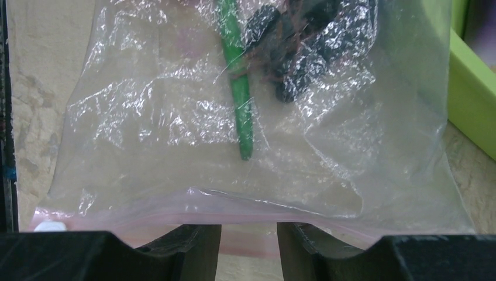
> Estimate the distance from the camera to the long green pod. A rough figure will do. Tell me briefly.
The camera is 199 millimeters from the long green pod.
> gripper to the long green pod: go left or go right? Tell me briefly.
Hmm, left.
